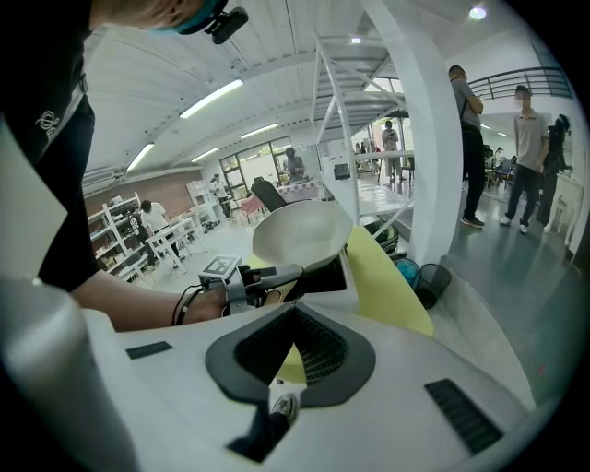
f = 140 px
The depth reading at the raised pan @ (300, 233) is 50.0 cm.
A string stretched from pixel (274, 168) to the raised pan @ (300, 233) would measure 504.9 cm.
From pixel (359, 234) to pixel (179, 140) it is 479.6 cm.
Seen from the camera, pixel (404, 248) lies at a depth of 113.7 cm.
